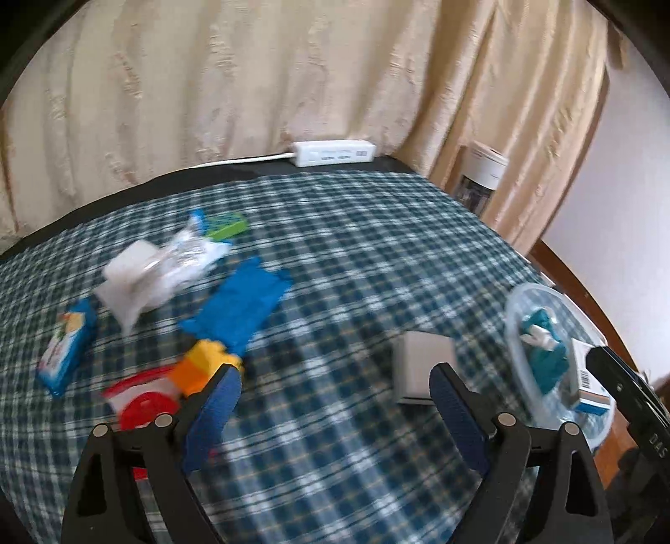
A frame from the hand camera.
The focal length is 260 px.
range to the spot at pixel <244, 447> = 14.3 centimeters.
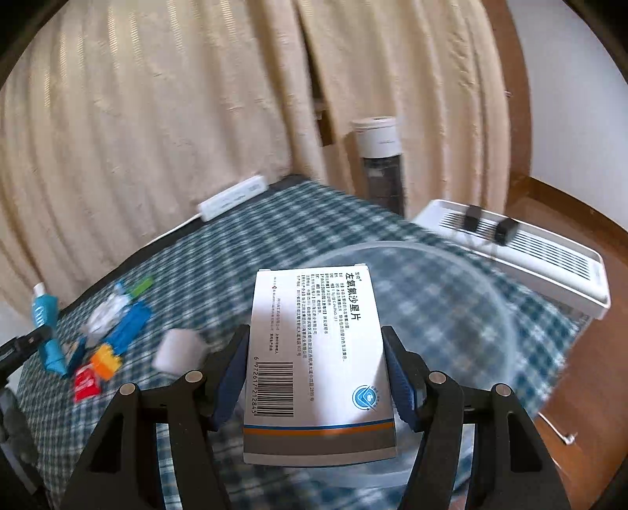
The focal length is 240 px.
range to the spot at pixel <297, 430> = 7.8 centimeters.
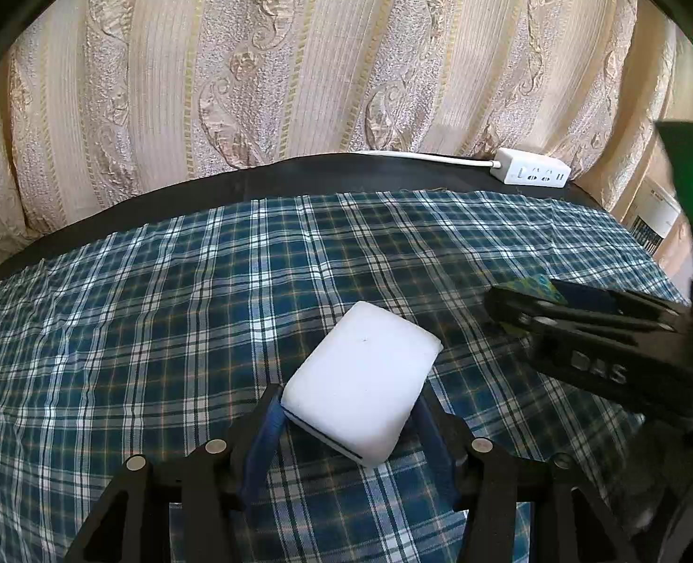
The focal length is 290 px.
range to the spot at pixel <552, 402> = 12.3 centimeters.
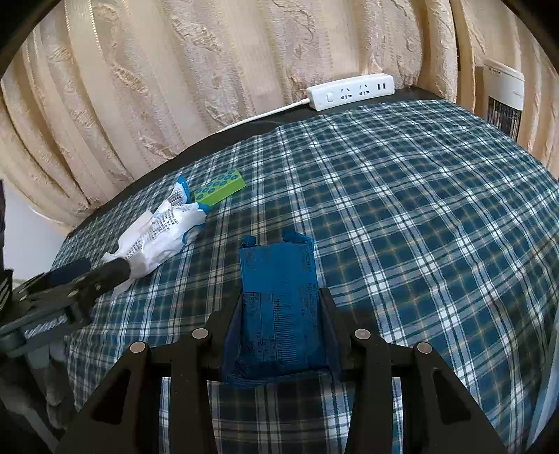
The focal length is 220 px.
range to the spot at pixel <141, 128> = 33.8 centimeters.
